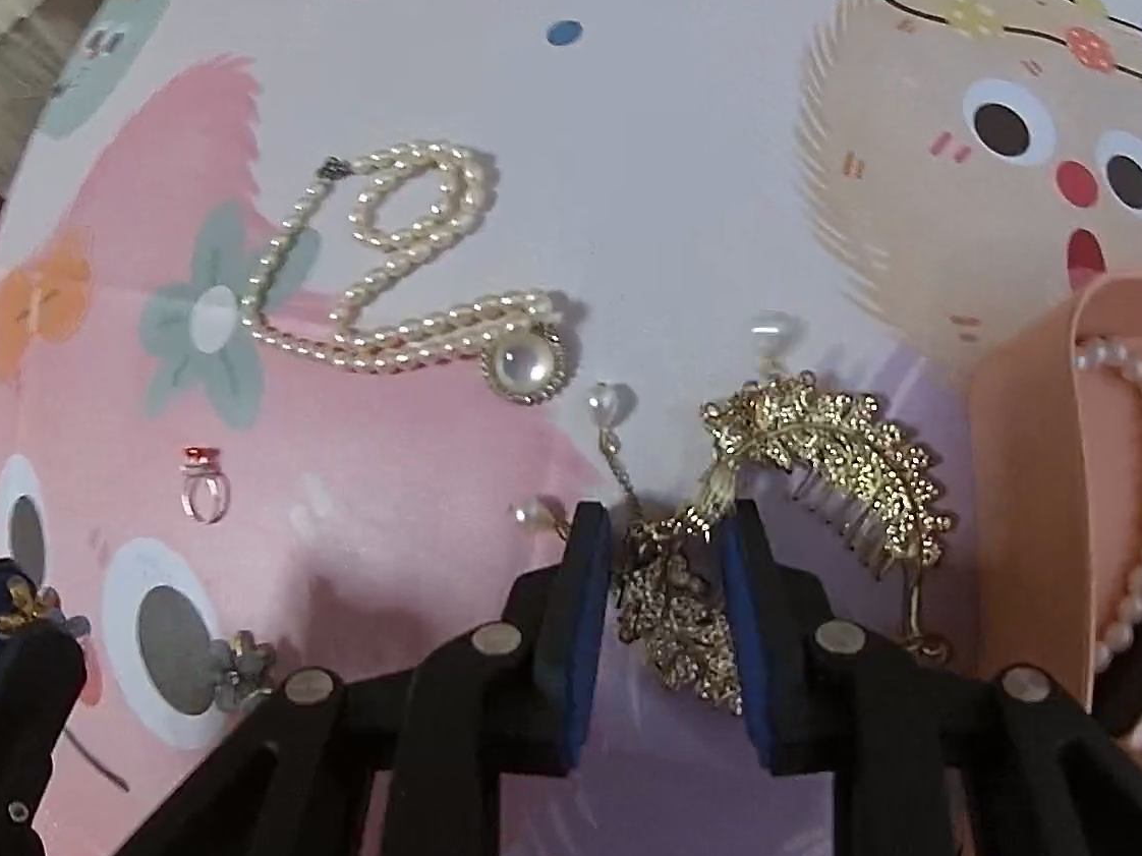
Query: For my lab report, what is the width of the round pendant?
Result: About 1.9 centimetres.
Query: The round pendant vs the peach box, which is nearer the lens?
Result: The peach box.
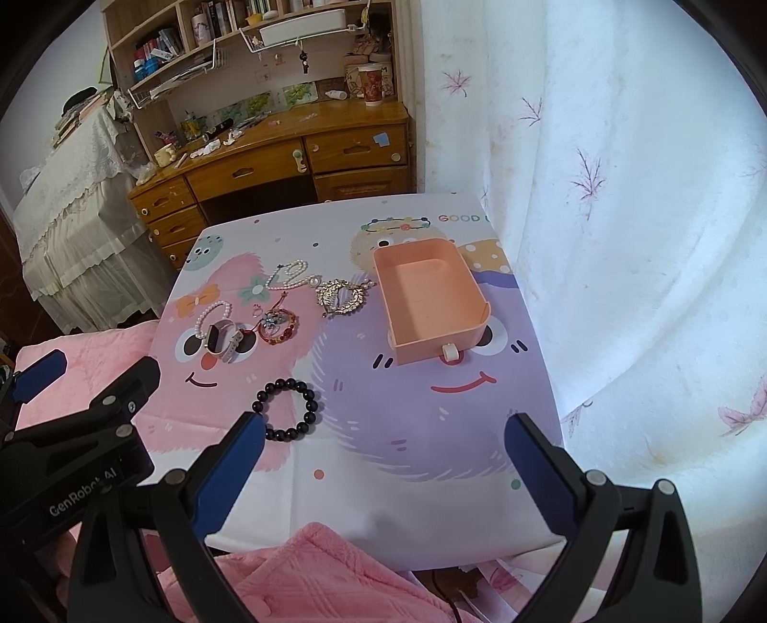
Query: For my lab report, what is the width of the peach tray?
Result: About 13.7 centimetres.
